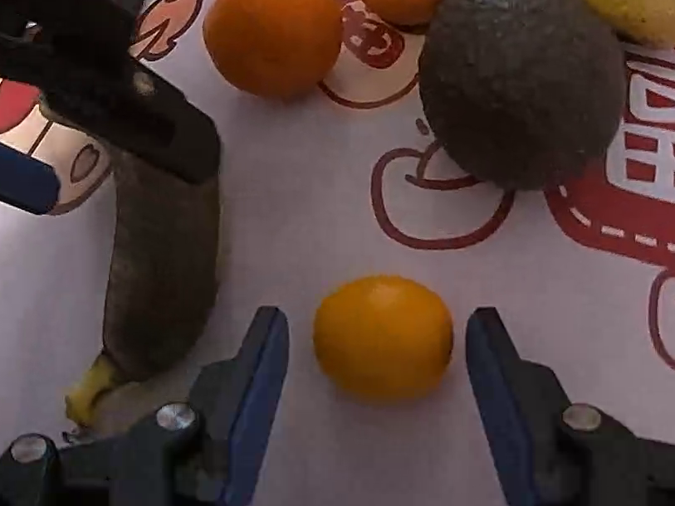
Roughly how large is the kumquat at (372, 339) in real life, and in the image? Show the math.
True span ≈ 3.5 cm
Endpoints: (312, 339), (453, 339)
Apparent span = 453 − 312 = 141 px
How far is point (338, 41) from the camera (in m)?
0.162
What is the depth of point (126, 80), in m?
0.093
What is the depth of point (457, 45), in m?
0.123
